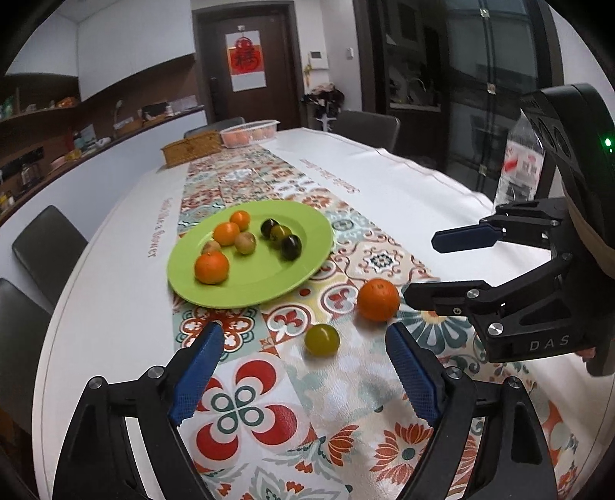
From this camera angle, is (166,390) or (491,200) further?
(491,200)

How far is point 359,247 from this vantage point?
29.4 centimetres

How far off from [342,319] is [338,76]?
2.369 meters

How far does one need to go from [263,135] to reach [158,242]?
0.740 meters

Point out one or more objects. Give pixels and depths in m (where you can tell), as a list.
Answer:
- yellow-green plum [321, 340]: 0.178 m
- wicker box [190, 151]: 0.831 m
- green plate [307, 250]: 0.277 m
- clear water bottle [518, 162]

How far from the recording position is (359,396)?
156mm

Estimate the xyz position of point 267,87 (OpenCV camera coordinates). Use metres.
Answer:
(-0.371, -1.741, 1.877)

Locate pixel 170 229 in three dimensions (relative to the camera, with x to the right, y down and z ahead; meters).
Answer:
(-0.254, -0.060, 0.392)

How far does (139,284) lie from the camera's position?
0.920 ft

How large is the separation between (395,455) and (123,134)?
230.3 centimetres

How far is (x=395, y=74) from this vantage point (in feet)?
6.357

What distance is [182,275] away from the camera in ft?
0.850

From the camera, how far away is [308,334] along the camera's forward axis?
18.5 cm

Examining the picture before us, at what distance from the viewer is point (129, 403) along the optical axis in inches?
2.13

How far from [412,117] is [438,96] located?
46.18 inches

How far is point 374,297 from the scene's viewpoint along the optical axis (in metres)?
0.193

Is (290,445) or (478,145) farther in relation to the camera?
(478,145)

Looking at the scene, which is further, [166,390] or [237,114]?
[237,114]
